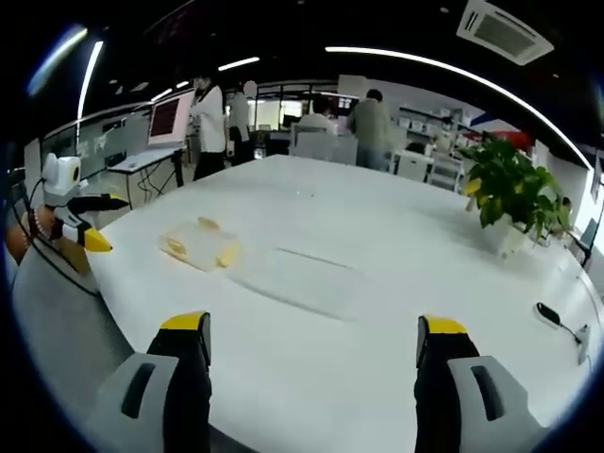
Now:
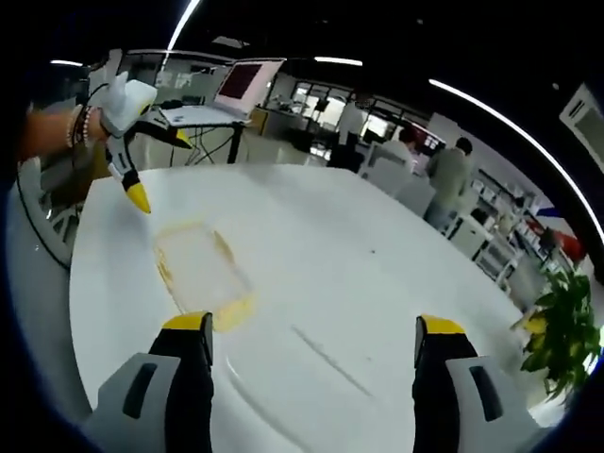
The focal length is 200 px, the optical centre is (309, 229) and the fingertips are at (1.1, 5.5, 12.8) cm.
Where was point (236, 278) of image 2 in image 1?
[225, 238]
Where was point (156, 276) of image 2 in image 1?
[169, 259]
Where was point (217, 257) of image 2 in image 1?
[207, 232]
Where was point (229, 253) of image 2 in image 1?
[215, 226]
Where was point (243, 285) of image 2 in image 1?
[231, 239]
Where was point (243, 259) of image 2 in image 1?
[225, 227]
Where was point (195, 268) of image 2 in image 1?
[196, 243]
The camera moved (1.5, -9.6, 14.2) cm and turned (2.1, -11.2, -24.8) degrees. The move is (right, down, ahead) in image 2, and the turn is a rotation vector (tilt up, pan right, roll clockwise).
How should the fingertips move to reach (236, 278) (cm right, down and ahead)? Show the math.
Same point in image 1: (225, 238)
Lens distortion: too large to triangulate
Depth by eye ~ 26.9 cm
Right of the camera ~ -10.6 cm
Down from the camera ~ 7.1 cm
Offset = (right, down, depth) - fingertips = (-10.6, 7.1, 26.9) - (1.1, 5.5, 12.8) = (-11.7, 1.6, 14.1) cm
Between the fingers? no
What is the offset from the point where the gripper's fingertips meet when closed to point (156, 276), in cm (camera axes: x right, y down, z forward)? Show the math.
Same point in image 1: (169, 259)
Lens distortion: too large to triangulate
Depth by eye ~ 21.1 cm
Right of the camera ~ -21.3 cm
Down from the camera ~ 6.4 cm
Offset = (right, down, depth) - fingertips = (-21.3, 6.4, 21.1) - (1.1, 5.5, 12.8) = (-22.4, 0.9, 8.3) cm
Between the fingers? no
